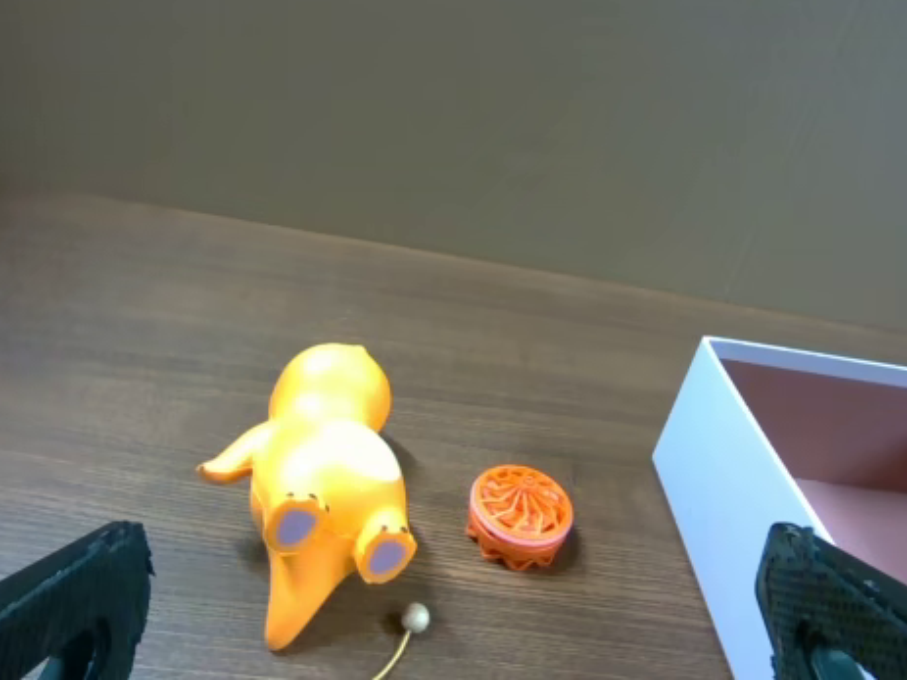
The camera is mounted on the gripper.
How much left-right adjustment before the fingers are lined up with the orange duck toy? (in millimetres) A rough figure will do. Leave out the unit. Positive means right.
-49
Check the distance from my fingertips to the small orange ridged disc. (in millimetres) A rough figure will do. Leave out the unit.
223
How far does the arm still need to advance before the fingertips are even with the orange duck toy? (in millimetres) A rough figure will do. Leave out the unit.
121
